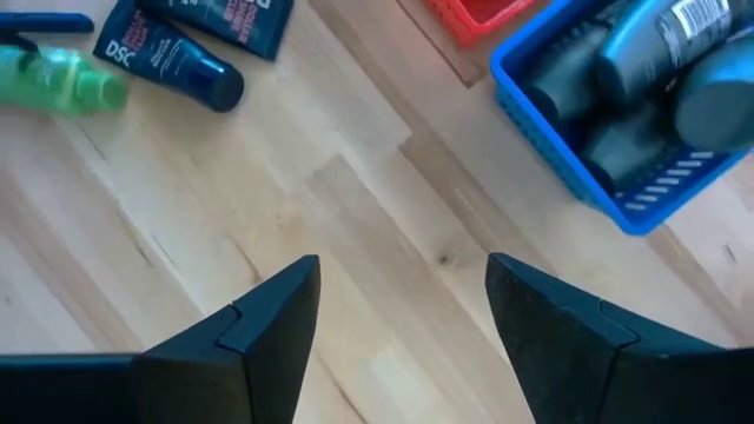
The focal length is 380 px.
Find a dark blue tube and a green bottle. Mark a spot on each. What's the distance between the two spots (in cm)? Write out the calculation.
Dark blue tube: pixel (145, 46), depth: about 23.3 cm
Green bottle: pixel (51, 81), depth: about 22.3 cm
Gap in the image plane: about 5.5 cm
Depth gap = 23.3 - 22.3 = 1.0 cm
Distance = sqrt(gap in the image plane^2 + depth gap^2) = sqrt(5.5^2 + 1.0^2) = 5.6 cm
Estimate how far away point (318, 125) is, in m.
0.243
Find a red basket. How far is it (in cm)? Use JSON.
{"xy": [473, 24], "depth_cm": 18.2}
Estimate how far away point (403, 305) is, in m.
0.242
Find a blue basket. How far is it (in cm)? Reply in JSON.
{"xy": [642, 206], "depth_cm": 19.3}
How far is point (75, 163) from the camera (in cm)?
24.9
